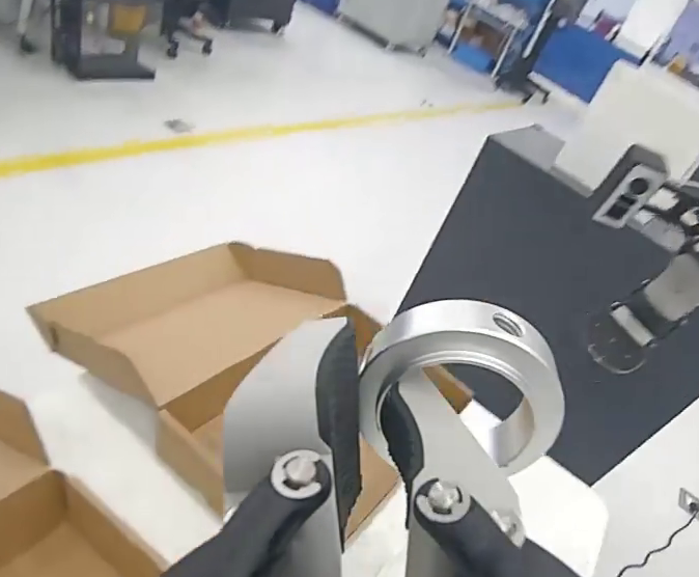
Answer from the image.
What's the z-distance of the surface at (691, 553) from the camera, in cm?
158.0 cm, roughly.

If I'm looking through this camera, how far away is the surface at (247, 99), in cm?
It's roughly 338.0 cm from the lens.

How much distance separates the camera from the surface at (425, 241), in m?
Approximately 2.773 m.

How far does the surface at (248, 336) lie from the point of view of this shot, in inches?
Maybe 24.1 in.

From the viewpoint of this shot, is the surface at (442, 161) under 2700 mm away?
no

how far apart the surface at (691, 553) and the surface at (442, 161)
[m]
2.966 m

